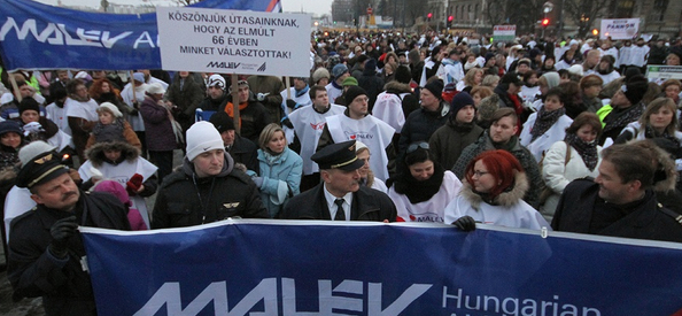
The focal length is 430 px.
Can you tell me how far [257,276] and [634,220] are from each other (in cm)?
210

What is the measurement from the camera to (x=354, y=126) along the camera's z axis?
5.10 m

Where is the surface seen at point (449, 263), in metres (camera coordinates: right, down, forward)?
(0.57, 0.56, 2.28)

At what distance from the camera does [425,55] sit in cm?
1751

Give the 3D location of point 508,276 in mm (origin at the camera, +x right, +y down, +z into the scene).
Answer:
(860, 609, 2222)

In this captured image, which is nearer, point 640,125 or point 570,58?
point 640,125

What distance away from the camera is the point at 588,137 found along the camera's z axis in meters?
3.96

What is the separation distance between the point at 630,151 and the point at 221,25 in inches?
139

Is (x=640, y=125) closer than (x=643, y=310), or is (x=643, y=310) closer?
(x=643, y=310)

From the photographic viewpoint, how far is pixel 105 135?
5.10 meters

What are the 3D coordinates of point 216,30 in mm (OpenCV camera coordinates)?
(-1202, -1229, 4214)

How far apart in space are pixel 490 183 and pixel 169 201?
7.09 feet

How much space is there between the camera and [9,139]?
4130mm

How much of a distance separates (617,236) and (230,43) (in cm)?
358

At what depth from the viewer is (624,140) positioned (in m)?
4.39

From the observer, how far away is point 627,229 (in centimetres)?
238

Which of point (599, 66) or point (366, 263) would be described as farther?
point (599, 66)

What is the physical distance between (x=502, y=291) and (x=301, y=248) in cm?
108

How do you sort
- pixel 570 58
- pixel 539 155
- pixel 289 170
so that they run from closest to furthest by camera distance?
pixel 289 170 → pixel 539 155 → pixel 570 58

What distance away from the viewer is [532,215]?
2888 millimetres

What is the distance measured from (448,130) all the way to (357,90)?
1.20m

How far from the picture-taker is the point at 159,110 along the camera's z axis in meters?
6.42

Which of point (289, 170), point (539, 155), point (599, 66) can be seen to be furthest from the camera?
point (599, 66)
